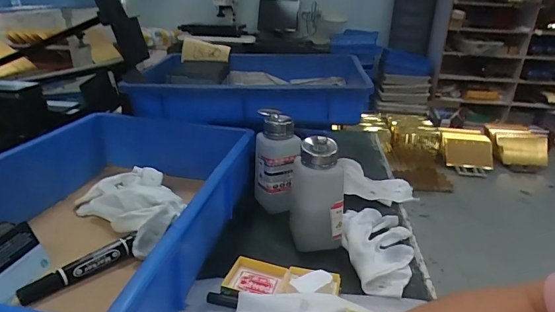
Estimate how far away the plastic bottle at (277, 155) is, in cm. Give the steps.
Edges: (280, 111), (272, 214)
True size ≈ 14.1 cm
Size in pixels = √((280 − 272)² + (214 − 111)²) = 103 px
Focal length ≈ 370 px
Distance from the camera = focal length × true size / size in pixels = 370 × 14.1 / 103 = 50.7 cm
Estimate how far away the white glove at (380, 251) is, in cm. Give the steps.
Edges: (376, 210), (376, 295)
True size ≈ 10.0 cm
Size in pixels = 295 − 210 = 85 px
Distance from the camera = focal length × true size / size in pixels = 370 × 10.0 / 85 = 43.5 cm
